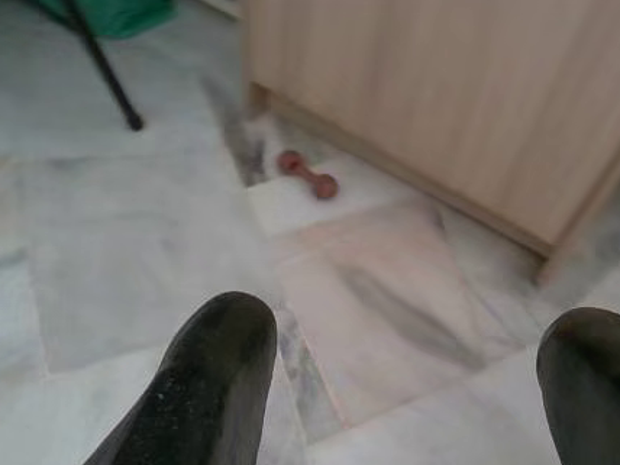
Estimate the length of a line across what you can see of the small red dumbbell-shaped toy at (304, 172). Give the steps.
Real size ≈ 11.2 cm
Edges: (279, 154), (335, 194)
Size in pixels = √((335 − 279)² + (194 − 154)²) = 69 px
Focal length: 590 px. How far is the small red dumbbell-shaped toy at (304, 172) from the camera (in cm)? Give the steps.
Depth = focal length × real size / size in pixels = 590 × 11.2 / 69 = 95.8 cm
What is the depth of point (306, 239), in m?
0.889
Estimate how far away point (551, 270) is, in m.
0.873
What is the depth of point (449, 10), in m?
0.668
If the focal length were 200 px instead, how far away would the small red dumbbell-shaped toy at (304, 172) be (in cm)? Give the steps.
Depth = focal length × real size / size in pixels = 200 × 11.2 / 69 = 32.5 cm
